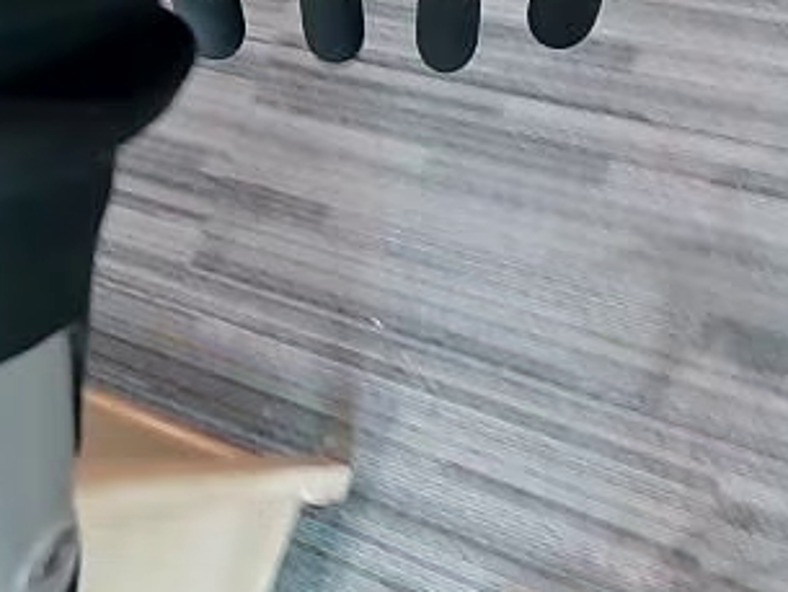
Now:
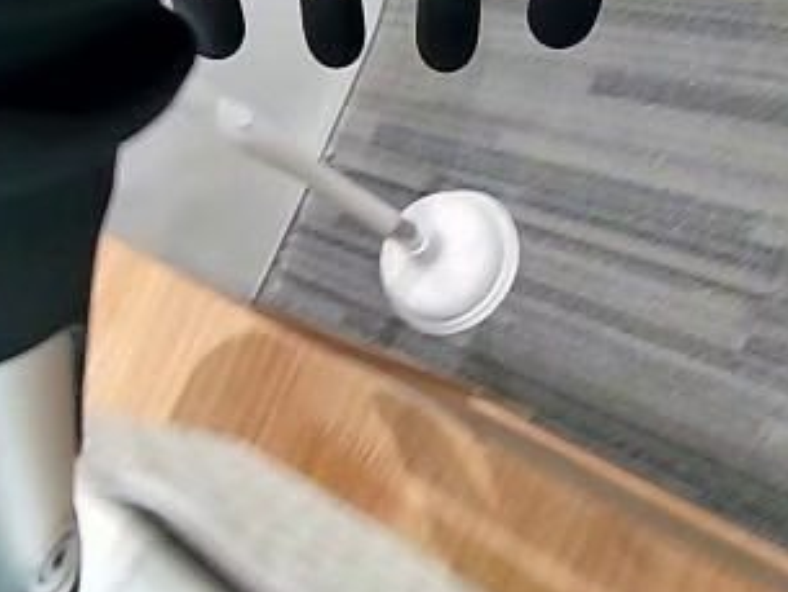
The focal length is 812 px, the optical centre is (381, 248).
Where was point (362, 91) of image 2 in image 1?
out of view
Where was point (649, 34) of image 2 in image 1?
out of view
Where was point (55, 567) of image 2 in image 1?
on the gripper
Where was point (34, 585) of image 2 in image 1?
on the gripper
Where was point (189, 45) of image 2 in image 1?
on the gripper
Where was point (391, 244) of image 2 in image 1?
out of view
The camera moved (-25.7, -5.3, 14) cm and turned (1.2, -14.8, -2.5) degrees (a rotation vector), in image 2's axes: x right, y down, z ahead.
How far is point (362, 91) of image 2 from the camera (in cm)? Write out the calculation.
In image 1: out of view, so can't triangulate
Depth by eye: about 85.6 cm
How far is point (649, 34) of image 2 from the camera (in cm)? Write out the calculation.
In image 1: out of view, so can't triangulate
Depth by eye: about 73.8 cm
